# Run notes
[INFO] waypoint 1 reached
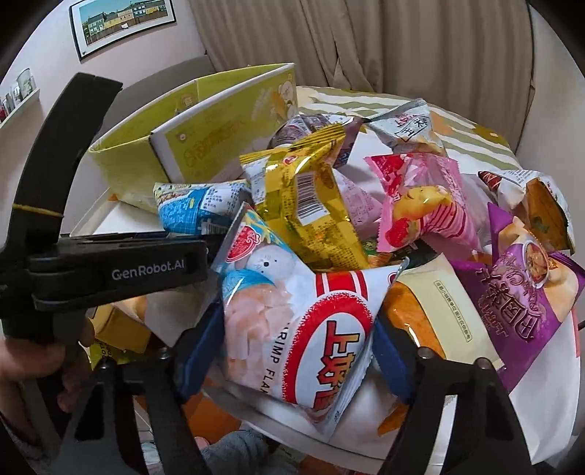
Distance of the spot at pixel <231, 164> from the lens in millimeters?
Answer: Roughly 234 mm
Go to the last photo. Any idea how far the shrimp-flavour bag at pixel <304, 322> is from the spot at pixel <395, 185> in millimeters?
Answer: Roughly 137 mm
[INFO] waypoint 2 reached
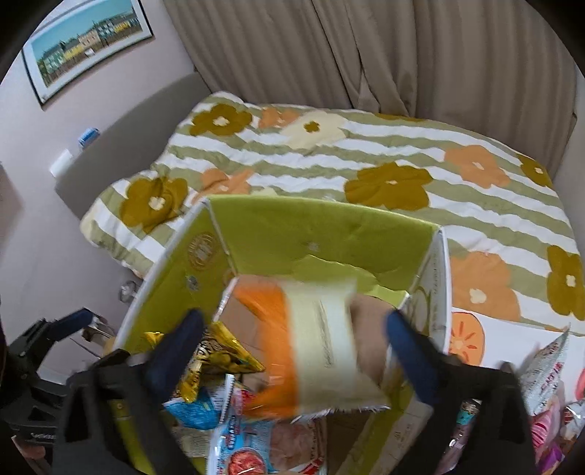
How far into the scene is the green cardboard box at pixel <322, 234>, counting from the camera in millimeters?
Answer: Roughly 202 mm
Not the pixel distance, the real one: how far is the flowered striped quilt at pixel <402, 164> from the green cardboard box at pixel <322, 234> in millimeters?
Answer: Roughly 541 mm
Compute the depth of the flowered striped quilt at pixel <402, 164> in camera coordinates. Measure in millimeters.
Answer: Roughly 580 mm
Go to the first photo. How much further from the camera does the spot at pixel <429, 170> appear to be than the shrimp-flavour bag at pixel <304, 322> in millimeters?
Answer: Roughly 52 mm
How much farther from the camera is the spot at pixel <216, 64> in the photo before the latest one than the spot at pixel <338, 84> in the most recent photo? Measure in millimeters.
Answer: 228 mm
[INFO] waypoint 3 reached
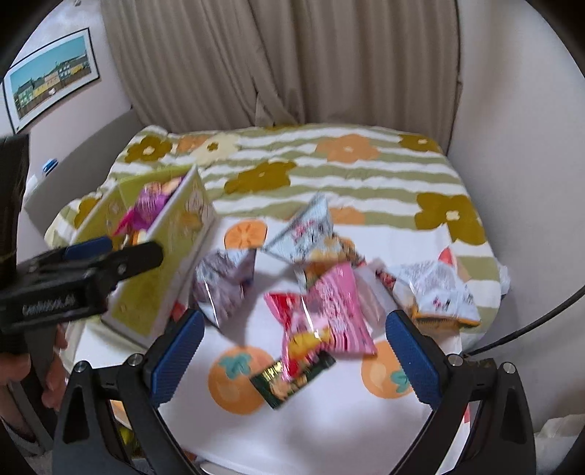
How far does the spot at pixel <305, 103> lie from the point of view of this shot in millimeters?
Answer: Roughly 1036 mm
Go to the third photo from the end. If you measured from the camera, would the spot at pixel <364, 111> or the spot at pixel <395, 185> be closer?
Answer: The spot at pixel <395, 185>
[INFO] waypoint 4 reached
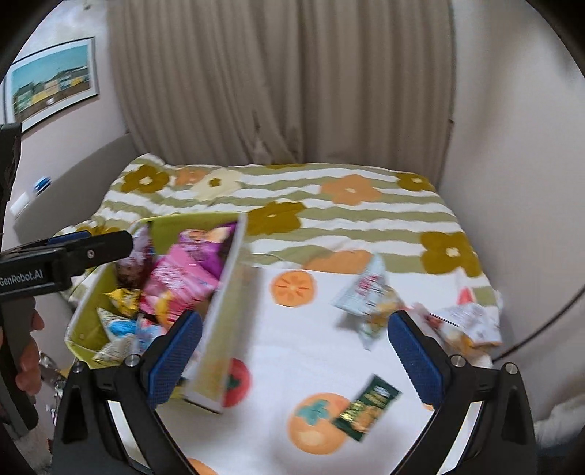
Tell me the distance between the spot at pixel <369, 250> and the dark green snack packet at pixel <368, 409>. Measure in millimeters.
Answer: Roughly 505 mm
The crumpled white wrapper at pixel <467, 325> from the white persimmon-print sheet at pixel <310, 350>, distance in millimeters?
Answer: Roughly 216 mm
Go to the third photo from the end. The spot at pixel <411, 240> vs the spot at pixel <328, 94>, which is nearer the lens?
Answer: The spot at pixel <411, 240>
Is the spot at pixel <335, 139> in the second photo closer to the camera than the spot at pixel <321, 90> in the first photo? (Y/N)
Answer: Y
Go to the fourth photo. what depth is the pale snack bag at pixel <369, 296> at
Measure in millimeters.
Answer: Roughly 277 mm
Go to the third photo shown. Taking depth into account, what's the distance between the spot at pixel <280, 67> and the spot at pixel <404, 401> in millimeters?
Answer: Roughly 1324 mm
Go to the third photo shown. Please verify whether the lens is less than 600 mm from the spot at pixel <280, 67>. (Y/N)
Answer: N
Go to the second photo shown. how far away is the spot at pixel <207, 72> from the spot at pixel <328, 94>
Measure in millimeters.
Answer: Roughly 680 mm
